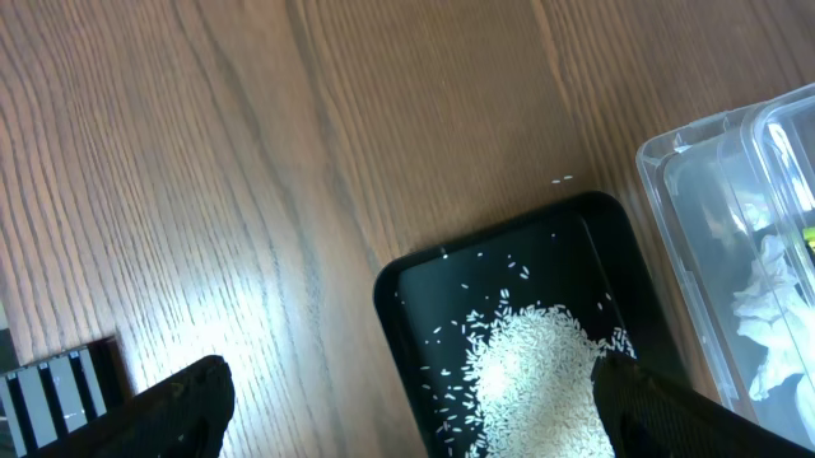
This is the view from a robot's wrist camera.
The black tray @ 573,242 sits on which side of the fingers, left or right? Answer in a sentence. To grasp the black tray @ 573,242, the jaws have to slide right.
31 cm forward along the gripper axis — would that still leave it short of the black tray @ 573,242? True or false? false
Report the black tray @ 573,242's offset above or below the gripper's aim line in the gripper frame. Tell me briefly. Go 7.8 cm down.
